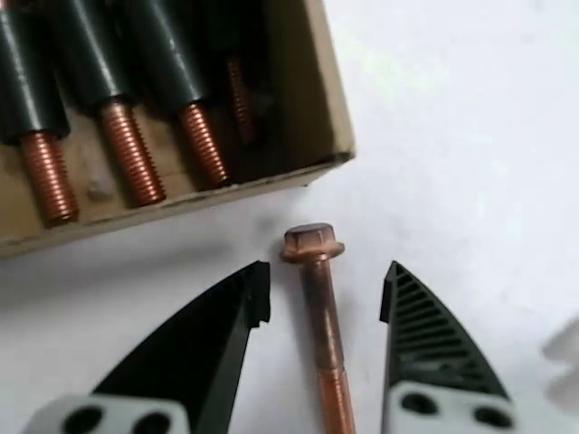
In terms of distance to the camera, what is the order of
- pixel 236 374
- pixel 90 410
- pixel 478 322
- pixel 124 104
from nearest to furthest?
1. pixel 90 410
2. pixel 236 374
3. pixel 124 104
4. pixel 478 322

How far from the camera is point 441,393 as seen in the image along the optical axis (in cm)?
7.6

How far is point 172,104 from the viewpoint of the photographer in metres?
0.128

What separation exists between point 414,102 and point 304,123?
0.061 metres

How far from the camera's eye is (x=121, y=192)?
0.139 m

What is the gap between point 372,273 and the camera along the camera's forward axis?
0.484 ft

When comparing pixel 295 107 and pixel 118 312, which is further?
pixel 118 312

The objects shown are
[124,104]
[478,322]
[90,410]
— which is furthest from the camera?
[478,322]

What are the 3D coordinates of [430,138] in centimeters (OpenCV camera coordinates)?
(5.2, -2.9, 15.0)

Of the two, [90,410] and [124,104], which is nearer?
[90,410]

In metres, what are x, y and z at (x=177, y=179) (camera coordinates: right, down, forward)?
(-0.039, -0.013, 0.141)

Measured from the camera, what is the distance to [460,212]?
0.151m

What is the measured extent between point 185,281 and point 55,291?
4.2 cm

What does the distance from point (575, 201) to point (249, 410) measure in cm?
14.3

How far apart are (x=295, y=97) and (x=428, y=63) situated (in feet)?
0.220

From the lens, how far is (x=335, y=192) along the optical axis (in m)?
0.147

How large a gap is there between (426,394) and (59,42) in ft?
0.452

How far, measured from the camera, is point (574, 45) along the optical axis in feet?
0.512

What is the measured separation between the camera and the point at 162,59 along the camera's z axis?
126 mm

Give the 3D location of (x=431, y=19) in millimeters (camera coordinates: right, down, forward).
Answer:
(52, -73, 151)

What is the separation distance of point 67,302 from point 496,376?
12.8cm

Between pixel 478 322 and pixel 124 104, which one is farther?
pixel 478 322

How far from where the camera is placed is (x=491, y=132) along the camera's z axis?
0.152 metres
